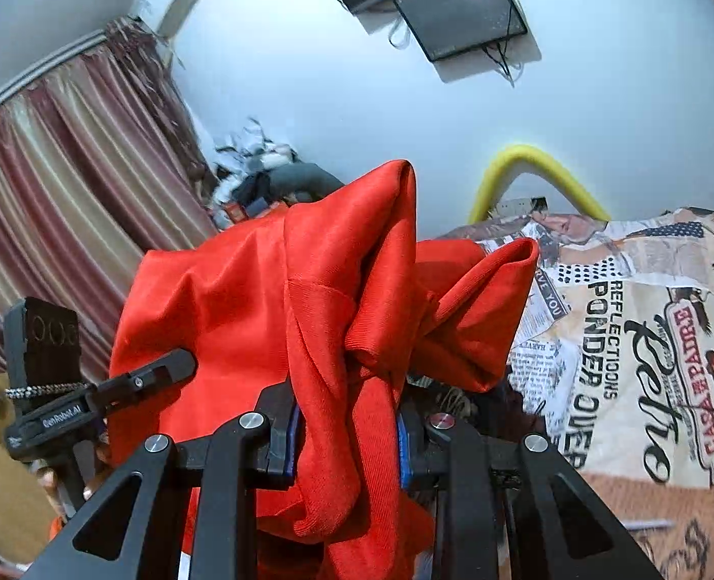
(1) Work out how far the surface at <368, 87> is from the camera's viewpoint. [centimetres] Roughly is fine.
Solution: 112 centimetres
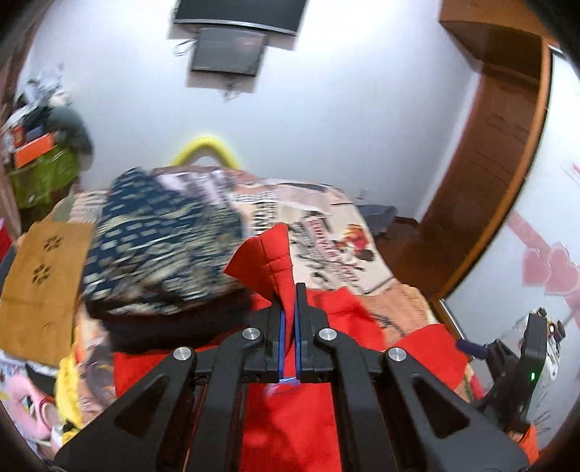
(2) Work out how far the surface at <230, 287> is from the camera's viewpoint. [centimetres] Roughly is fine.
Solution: 22 centimetres
